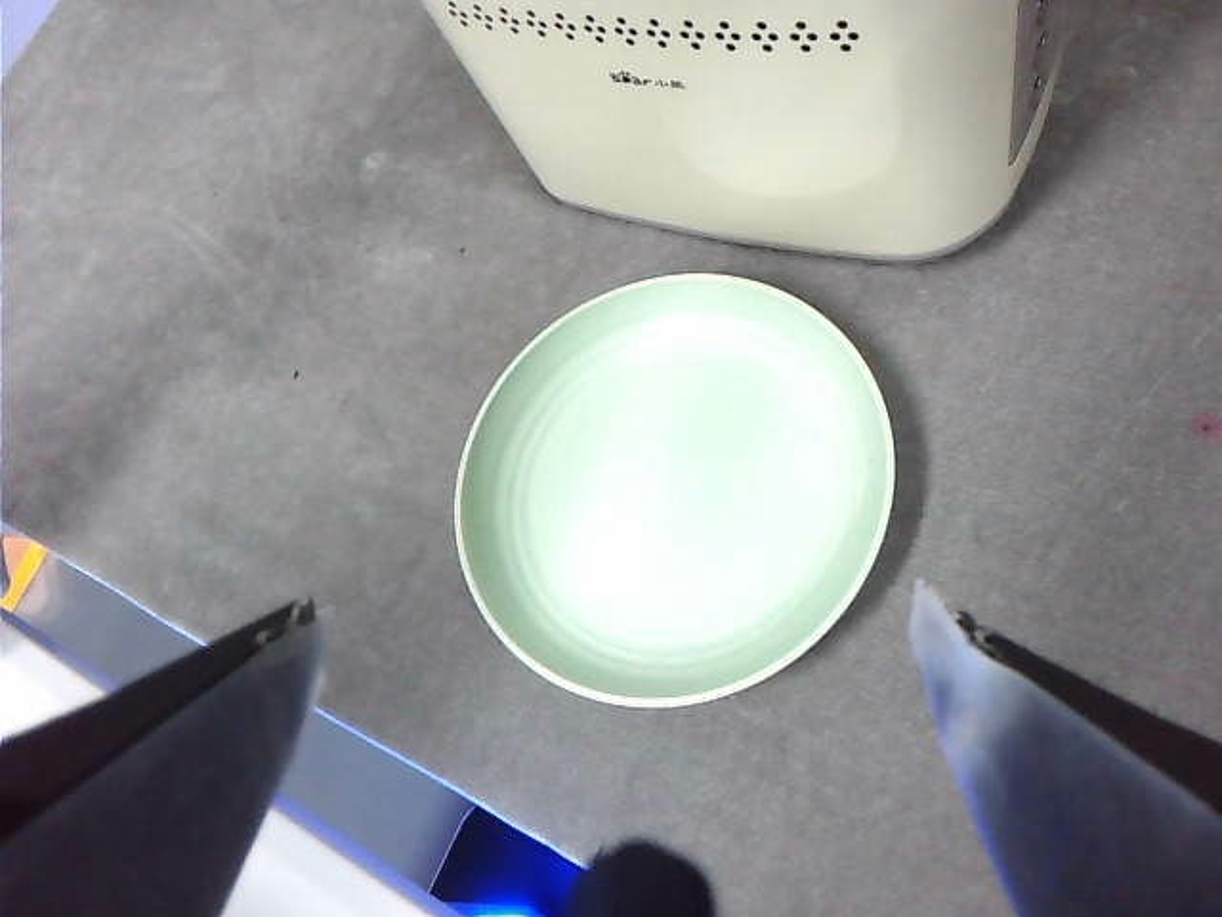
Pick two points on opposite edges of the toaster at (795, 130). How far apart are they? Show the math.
Physical size ≈ 24.0 cm
Edges: (505, 130), (1041, 130)
Apparent size = 1041 − 505 = 536 px
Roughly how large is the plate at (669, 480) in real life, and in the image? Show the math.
Physical size ≈ 19.8 cm
Edges: (455, 491), (894, 491)
Apparent size = 894 − 455 = 439 px
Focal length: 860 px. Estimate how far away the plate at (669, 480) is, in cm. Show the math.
Distance = focal length × physical size / apparent size = 860 × 19.8 / 439 = 38.8 cm
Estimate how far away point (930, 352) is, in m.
0.38
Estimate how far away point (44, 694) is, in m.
0.48
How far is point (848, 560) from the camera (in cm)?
34.7
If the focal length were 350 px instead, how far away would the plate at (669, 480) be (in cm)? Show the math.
Distance = focal length × physical size / apparent size = 350 × 19.8 / 439 = 15.8 cm
